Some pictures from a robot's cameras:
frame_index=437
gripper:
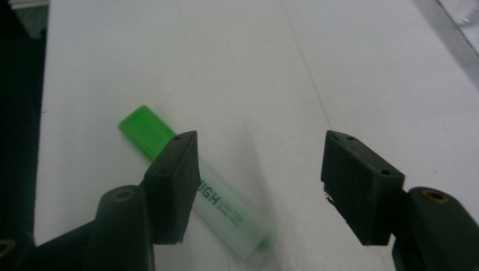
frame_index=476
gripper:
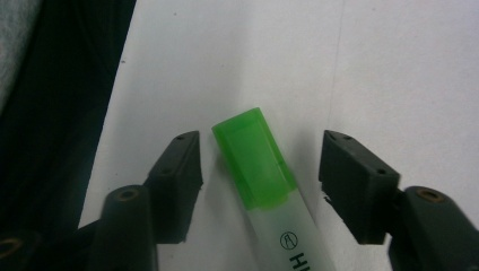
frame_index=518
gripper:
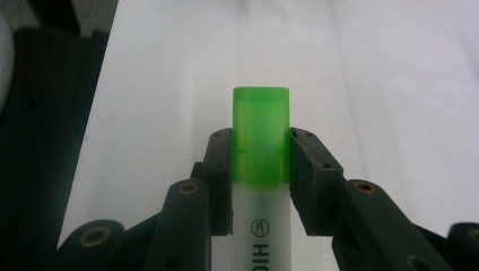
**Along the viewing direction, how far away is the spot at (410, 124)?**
About 20.1 cm.

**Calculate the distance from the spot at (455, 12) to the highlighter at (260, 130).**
About 30.2 cm.

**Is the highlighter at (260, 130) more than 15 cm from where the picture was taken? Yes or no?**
No.

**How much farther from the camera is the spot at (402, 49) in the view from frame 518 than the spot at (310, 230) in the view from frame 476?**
12.3 cm.

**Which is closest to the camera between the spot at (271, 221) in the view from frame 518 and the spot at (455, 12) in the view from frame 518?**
The spot at (271, 221) in the view from frame 518.

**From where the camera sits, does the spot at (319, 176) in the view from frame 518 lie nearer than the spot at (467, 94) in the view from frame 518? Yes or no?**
Yes.

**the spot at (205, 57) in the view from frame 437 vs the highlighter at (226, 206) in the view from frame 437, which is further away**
The spot at (205, 57) in the view from frame 437.

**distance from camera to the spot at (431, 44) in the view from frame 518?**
About 23.9 cm.

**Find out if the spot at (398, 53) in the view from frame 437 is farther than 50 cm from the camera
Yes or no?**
No.

